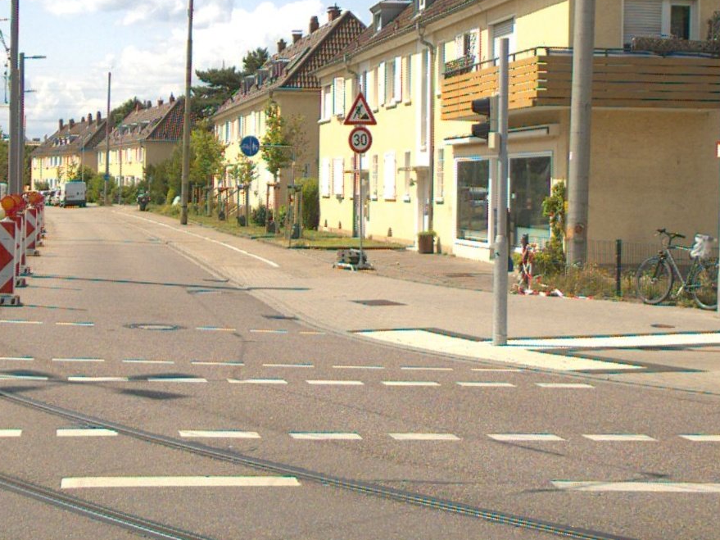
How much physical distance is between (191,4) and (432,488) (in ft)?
191

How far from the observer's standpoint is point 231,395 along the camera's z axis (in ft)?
35.1

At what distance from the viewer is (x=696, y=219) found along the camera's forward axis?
2933cm

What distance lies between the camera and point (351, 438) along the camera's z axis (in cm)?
886

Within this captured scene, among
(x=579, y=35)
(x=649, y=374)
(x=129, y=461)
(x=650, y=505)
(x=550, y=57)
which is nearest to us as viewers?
(x=650, y=505)

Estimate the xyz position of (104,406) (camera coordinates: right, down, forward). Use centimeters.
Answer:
(-190, 97, 981)

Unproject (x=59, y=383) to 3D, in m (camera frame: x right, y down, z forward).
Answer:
(-2.53, 0.91, 11.03)

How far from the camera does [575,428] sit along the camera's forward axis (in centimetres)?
991

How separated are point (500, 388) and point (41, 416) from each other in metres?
4.41

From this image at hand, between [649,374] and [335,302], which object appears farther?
[335,302]

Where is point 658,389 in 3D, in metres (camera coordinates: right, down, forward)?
(2.69, 1.02, 12.46)

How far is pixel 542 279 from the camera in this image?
23.3 meters

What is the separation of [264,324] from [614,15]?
13.7 metres

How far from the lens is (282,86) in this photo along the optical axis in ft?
212

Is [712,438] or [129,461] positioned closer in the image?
[129,461]

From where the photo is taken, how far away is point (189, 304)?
68.5 ft

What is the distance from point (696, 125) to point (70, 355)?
1922 centimetres

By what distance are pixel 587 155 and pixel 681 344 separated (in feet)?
26.6

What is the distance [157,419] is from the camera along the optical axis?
919cm

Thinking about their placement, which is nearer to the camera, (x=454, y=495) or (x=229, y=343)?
(x=454, y=495)

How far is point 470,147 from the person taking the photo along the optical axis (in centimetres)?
3524

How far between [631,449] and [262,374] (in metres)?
4.35

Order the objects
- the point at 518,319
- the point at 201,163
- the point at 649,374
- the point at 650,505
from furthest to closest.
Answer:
the point at 201,163, the point at 518,319, the point at 649,374, the point at 650,505
